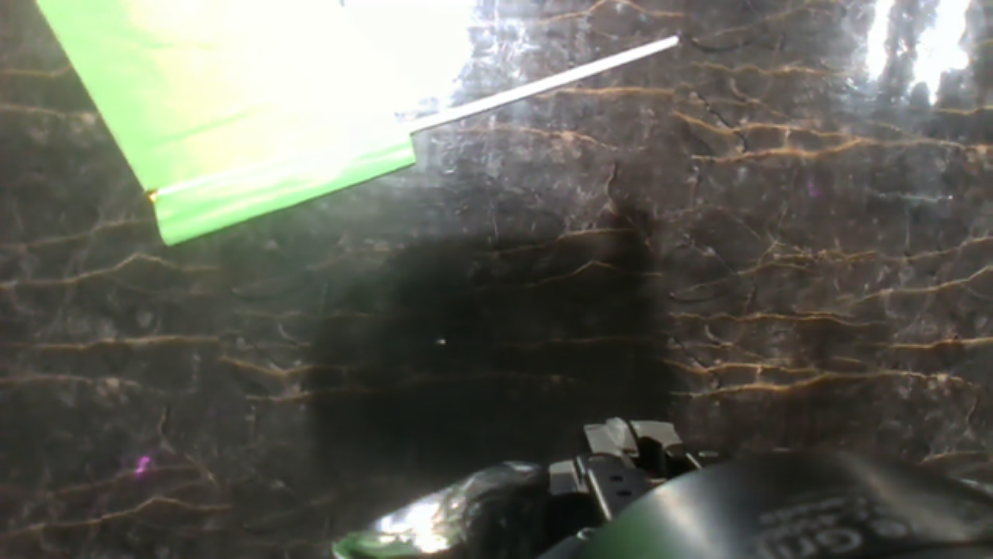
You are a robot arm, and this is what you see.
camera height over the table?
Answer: 41 cm
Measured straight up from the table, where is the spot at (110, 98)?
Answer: 0 cm
